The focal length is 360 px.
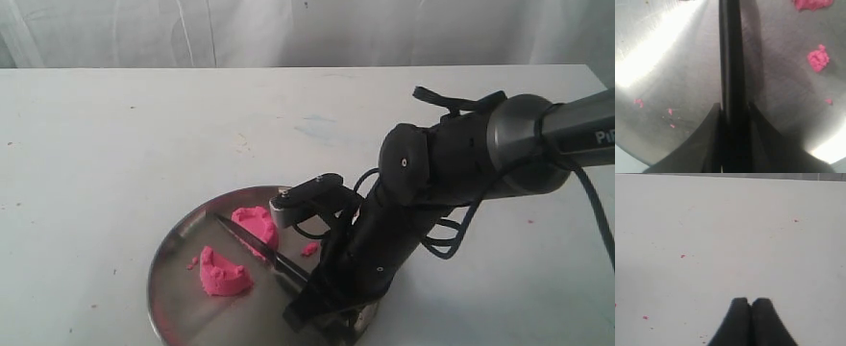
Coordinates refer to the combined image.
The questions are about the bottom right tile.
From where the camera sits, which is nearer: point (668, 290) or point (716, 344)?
point (716, 344)

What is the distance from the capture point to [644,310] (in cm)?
43.5

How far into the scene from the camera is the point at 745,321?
3.91 inches

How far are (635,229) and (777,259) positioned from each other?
0.754ft

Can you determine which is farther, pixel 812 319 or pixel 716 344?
pixel 812 319

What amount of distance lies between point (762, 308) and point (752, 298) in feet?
1.100

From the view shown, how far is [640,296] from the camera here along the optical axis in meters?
0.452

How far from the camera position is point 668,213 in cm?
59.7

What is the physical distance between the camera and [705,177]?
692 millimetres

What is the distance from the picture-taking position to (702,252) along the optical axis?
1.691 feet

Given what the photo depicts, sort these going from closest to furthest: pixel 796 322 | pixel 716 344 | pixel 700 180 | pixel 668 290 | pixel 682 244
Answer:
pixel 716 344 → pixel 796 322 → pixel 668 290 → pixel 682 244 → pixel 700 180

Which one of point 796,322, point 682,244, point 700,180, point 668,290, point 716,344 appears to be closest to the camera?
point 716,344

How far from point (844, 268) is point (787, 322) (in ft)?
0.406

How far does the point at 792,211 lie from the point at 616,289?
11.96 inches

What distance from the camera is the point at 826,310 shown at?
424mm

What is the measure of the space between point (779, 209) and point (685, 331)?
0.282m

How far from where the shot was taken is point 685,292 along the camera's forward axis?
0.454m

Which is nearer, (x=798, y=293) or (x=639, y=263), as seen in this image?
(x=798, y=293)

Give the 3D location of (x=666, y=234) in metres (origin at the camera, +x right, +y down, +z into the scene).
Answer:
(-0.098, -0.038, 0.550)

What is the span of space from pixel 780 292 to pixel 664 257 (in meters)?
0.173

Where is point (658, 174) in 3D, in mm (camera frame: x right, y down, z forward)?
(-167, -198, 820)

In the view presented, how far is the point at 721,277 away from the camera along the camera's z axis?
0.473m

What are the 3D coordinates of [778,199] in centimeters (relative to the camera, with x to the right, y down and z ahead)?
(8.5, -10.6, 62.1)
